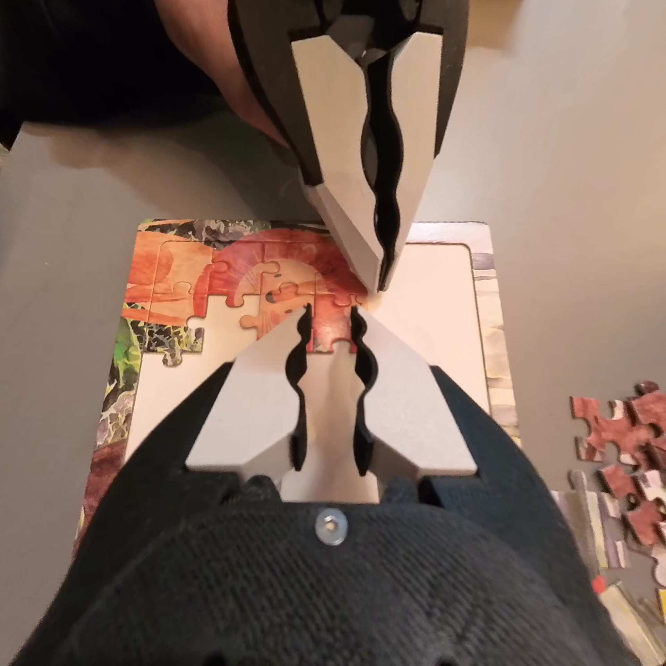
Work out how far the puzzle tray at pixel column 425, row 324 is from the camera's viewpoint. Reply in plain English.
The puzzle tray at pixel column 425, row 324 sits 16 cm from the camera.

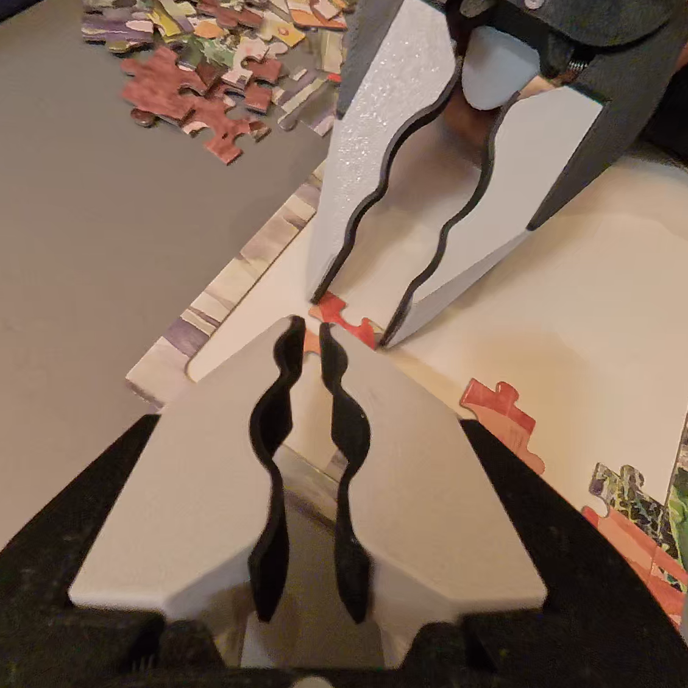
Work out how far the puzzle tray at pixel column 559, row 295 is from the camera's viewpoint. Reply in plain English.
The puzzle tray at pixel column 559, row 295 sits 24 cm from the camera.

